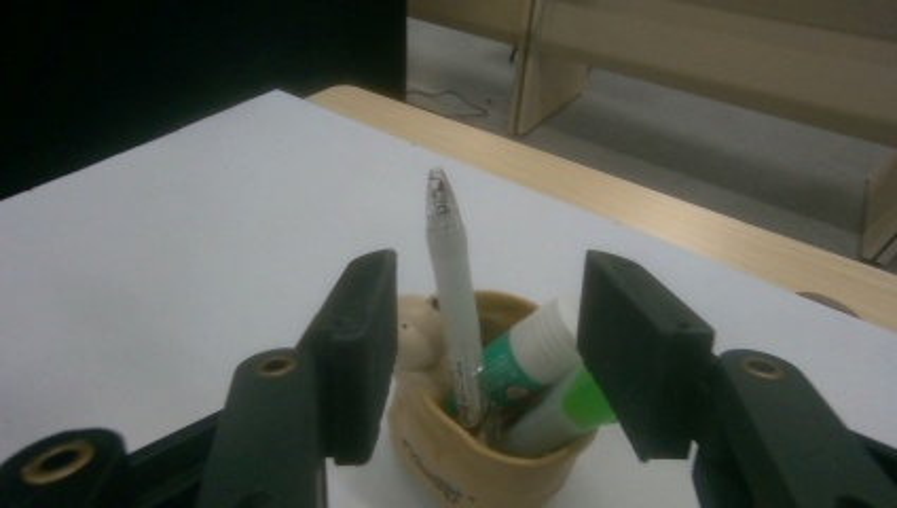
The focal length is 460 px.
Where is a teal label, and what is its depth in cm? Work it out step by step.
Pixel: (513, 386)
Opposite edges: (486, 347), (520, 398)
Apparent span = sqrt((520 - 486)^2 + (398 - 347)^2) = 61 px
Real span ≈ 2.3 cm
Depth = focal length * real span / apparent span = 460 * 2.3 / 61 = 17.3 cm
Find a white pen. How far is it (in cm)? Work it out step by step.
Pixel: (447, 238)
Opposite edges: (439, 300), (473, 295)
Apparent span = sqrt((473 - 439)^2 + (300 - 295)^2) = 34 px
Real span ≈ 1.0 cm
Depth = focal length * real span / apparent span = 460 * 1.0 / 34 = 13.5 cm
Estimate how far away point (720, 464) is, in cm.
6.3
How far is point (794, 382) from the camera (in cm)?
6.1
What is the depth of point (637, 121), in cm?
193.2
